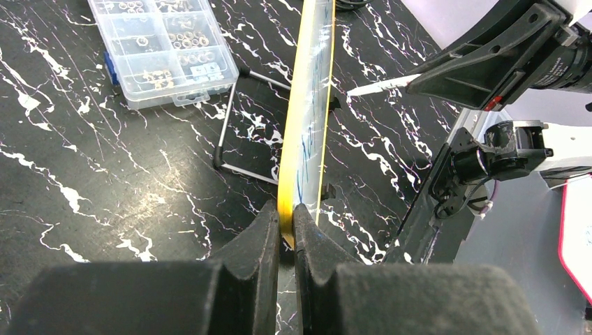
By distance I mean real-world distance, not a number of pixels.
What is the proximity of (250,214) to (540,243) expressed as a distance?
26.41 inches

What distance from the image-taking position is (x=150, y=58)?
1.063ft

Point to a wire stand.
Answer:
[227, 117]

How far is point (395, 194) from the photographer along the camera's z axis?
1.641ft

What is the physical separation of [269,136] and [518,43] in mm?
286

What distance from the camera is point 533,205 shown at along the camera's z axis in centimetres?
68.7

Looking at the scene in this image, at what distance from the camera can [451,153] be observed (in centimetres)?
56.8

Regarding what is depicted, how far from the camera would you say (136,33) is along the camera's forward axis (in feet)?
1.068

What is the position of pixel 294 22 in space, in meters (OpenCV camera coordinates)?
(0.007, -0.248, 0.503)

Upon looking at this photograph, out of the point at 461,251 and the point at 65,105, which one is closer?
the point at 65,105

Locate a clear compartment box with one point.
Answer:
[164,49]

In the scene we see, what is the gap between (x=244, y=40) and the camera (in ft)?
1.471

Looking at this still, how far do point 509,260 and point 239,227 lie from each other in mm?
555

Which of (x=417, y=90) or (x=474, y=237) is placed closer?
(x=417, y=90)

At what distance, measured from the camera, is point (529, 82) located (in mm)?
281

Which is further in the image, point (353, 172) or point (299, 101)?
point (353, 172)

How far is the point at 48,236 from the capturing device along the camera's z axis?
0.931 ft

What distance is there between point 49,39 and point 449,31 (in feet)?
2.428

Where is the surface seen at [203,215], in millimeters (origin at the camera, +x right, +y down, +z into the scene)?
(-102, 52, 353)
